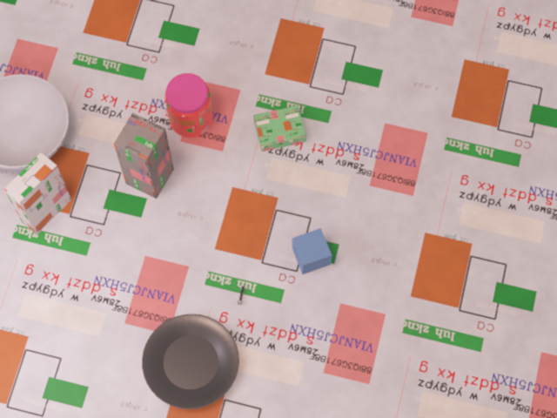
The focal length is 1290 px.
What's the distance from my viewpoint to the box at <144, 155> in metres? No need to be exact. 2.3
Say the depth of the cube at <312, 251>. Use metres. No need to be exact. 2.4
Is the plate at <190, 361> more distant from the camera than 1 m? Yes.
Looking at this photo, what's the depth of pixel <314, 409> in metres? No need to be exact. 2.3
Give me the depth of pixel <234, 193>. Use metres. No need to be exact. 2.5
How far off is pixel <196, 333> from whoever took this picture in metres? No need to be exact. 2.4
